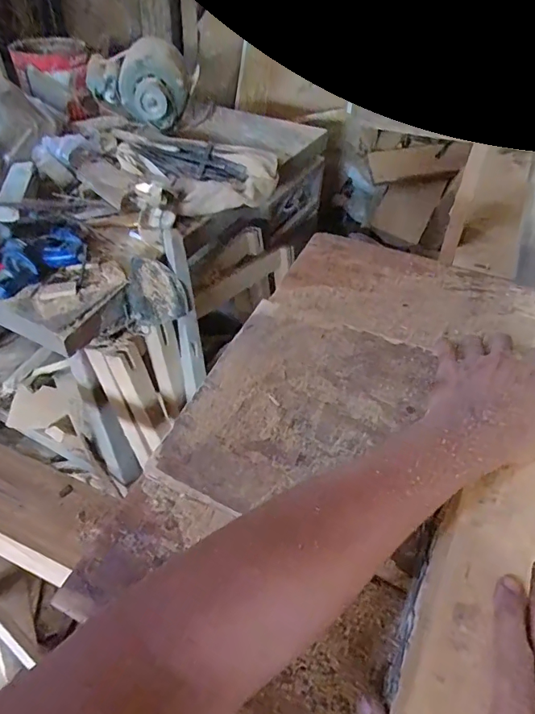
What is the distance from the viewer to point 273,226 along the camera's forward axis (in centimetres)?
114.3

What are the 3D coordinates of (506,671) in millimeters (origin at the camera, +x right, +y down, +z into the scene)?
(131, 172, 254)

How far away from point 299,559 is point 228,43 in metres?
1.81

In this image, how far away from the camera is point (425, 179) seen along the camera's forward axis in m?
1.47

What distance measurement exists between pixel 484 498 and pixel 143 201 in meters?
0.73

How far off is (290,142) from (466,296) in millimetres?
676

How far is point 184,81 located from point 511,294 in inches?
36.08

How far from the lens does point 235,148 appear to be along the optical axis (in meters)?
1.04

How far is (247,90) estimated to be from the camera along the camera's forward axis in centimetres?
154.5

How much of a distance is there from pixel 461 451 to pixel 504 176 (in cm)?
111.0

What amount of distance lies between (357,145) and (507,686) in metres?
1.49

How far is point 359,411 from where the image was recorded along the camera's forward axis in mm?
430

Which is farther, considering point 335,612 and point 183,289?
point 183,289

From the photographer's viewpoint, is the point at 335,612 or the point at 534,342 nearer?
the point at 335,612

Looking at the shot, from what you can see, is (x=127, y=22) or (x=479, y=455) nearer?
(x=479, y=455)

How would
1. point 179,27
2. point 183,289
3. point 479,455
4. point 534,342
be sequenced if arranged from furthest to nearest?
point 179,27
point 183,289
point 534,342
point 479,455

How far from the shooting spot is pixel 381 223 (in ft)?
4.98

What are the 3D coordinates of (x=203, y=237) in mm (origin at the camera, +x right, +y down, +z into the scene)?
(-123, -229, 885)

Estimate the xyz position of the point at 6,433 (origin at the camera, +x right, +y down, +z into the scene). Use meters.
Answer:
(-0.714, 0.210, 1.264)

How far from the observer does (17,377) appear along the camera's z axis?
3.531 ft

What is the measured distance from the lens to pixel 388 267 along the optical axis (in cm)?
58.1

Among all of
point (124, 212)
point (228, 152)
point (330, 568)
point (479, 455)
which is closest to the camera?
point (330, 568)

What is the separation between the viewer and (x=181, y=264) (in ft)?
2.58
